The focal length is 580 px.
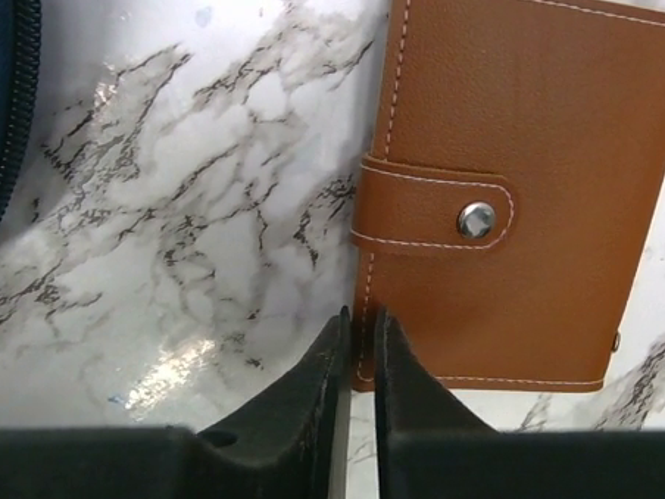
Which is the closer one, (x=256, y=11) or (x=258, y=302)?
(x=256, y=11)

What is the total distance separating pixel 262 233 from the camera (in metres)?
0.149

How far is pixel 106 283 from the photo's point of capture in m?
0.148

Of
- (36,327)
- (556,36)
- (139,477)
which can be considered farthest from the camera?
(36,327)

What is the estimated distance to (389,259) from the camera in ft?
0.478

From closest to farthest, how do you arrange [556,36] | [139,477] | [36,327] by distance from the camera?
[139,477], [556,36], [36,327]

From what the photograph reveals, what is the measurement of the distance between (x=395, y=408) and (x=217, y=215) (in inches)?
3.04

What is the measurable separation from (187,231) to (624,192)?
112mm

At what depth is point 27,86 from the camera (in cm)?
10.8

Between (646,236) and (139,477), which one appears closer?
(139,477)

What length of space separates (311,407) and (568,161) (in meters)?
0.091

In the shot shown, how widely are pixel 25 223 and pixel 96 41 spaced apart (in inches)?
1.77

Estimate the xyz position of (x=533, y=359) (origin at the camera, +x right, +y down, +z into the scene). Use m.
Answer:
(0.057, 0.031, 0.159)

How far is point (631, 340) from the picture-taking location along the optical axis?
6.93 inches

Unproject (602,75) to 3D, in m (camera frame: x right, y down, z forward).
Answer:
(0.064, -0.041, 0.131)

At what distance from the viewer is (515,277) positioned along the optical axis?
5.87 inches

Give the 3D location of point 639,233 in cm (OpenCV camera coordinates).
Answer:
(8.3, -0.4, 14.9)

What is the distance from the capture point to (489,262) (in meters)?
0.147

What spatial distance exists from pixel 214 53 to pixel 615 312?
126 millimetres

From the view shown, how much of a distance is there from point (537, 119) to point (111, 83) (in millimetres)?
98

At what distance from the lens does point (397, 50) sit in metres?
0.128

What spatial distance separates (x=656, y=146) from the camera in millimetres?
140
